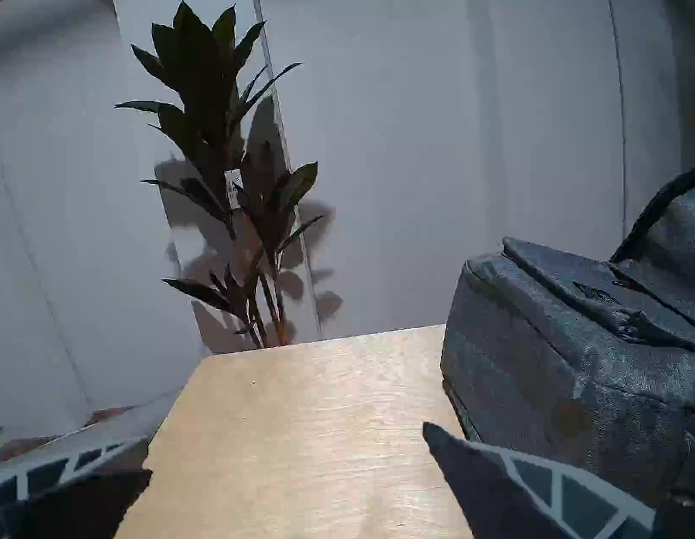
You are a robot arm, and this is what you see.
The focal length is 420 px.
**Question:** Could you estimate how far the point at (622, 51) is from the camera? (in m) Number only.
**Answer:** 1.689

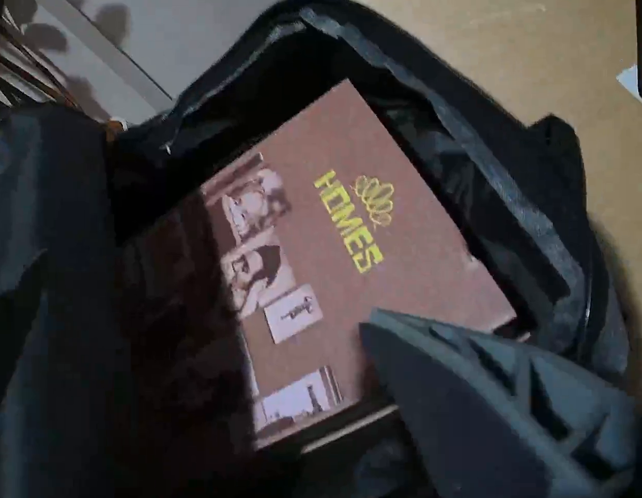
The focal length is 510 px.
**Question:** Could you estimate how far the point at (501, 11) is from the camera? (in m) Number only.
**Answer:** 0.353

